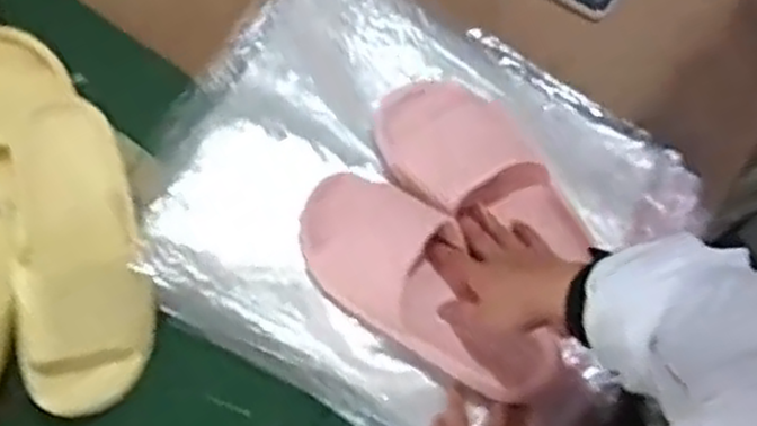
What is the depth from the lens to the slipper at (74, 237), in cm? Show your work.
Edge pixels: (72, 100), (90, 415)
Actual size across the view ≈ 26.3 cm
Apparent size = √((90 - 72)² + (415 - 100)²) = 316 px
Focal length ≈ 890 px
Depth = focal length · actual size / apparent size = 890 · 26.3 / 316 = 74.1 cm
